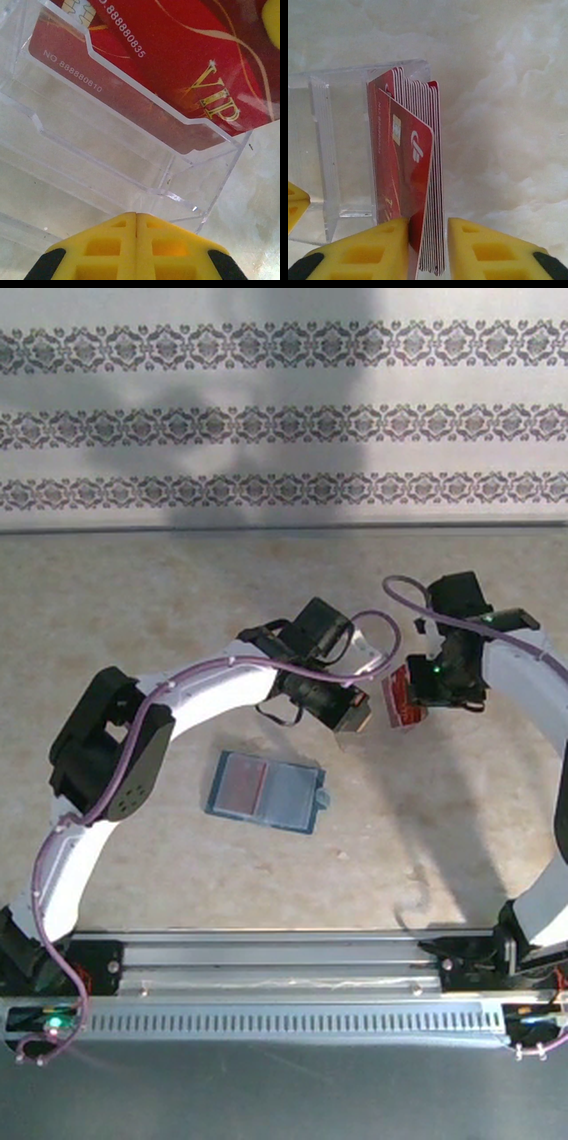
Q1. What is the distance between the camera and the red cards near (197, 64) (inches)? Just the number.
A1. 3.3

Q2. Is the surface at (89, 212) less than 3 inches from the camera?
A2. nope

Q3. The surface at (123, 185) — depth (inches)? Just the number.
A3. 5.4

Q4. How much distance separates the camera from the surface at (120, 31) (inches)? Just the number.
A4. 3.1

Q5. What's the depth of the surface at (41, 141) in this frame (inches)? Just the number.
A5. 4.8

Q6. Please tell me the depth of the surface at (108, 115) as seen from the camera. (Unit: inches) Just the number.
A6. 5.4

